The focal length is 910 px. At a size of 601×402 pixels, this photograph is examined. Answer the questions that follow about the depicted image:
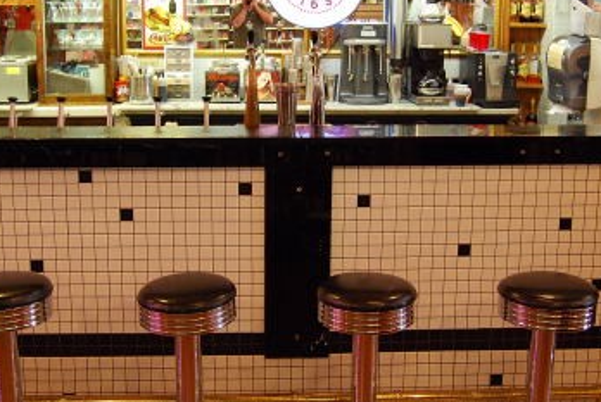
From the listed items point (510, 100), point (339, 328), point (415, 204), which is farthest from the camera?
point (510, 100)

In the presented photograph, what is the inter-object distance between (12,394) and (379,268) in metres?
1.65

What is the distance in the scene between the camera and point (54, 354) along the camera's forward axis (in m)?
4.15

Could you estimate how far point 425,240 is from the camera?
4134mm

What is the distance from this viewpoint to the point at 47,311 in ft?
11.5

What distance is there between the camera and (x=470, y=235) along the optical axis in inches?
164

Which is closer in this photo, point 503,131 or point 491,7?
point 503,131

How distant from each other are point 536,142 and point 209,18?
4638 millimetres

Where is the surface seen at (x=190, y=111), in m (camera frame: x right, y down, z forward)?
(-0.84, -0.69, 6.90)

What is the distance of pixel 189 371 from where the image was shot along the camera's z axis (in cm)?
356

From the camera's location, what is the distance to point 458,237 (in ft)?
13.6

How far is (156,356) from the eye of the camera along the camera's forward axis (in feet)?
13.7

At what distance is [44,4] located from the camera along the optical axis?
7.51 meters

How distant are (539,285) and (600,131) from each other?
1034mm

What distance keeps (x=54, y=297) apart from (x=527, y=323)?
2.06 metres

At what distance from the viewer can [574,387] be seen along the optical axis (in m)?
4.29

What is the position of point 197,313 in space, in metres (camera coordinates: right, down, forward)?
(-0.37, 0.41, 3.33)

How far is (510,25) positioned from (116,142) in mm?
5367

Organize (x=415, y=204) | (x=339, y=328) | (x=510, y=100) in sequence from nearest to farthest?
1. (x=339, y=328)
2. (x=415, y=204)
3. (x=510, y=100)

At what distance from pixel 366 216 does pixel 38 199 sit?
57.3 inches

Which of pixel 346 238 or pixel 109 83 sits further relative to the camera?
pixel 109 83

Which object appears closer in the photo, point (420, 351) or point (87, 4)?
point (420, 351)

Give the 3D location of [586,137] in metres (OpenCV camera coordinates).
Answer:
(1.27, -0.29, 4.09)
